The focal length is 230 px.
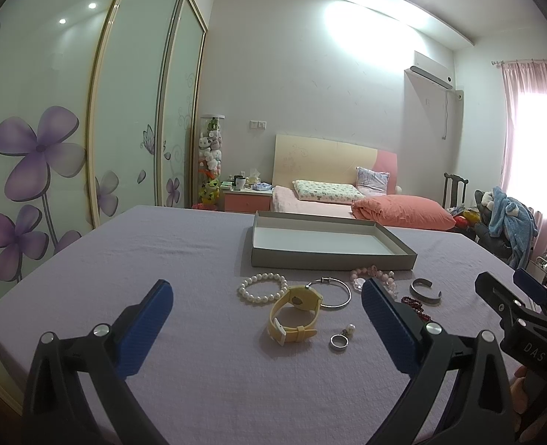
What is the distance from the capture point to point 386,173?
238.7cm

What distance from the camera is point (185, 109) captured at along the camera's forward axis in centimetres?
182.5

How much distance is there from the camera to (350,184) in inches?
95.67

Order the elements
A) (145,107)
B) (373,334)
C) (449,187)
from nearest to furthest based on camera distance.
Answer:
(373,334)
(145,107)
(449,187)

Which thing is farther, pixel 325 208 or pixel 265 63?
pixel 265 63

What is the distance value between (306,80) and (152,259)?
2436 mm

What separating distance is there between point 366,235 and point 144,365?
1.809ft

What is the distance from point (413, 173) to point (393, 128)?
650 mm

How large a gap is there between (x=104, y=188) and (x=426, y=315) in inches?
49.12

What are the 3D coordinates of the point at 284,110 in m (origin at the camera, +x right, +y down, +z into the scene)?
(0.124, -1.185, 2.200)

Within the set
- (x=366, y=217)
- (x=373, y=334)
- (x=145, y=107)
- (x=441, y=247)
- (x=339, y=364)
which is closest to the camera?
(x=339, y=364)

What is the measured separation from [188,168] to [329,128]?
1576 millimetres

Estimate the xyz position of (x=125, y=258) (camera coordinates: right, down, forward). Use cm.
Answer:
(-25.8, 6.5, 33.4)

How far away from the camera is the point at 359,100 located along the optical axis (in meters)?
2.188

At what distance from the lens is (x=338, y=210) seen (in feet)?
6.002

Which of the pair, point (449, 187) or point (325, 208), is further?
point (449, 187)

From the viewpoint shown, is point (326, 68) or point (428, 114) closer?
point (326, 68)

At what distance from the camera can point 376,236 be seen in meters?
0.551

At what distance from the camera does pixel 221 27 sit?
1808 mm

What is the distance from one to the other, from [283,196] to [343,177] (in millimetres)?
804

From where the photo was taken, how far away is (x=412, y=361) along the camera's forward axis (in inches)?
2.27

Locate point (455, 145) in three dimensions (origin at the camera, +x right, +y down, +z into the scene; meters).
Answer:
(2.664, -1.105, 2.387)

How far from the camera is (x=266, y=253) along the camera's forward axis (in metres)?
0.365
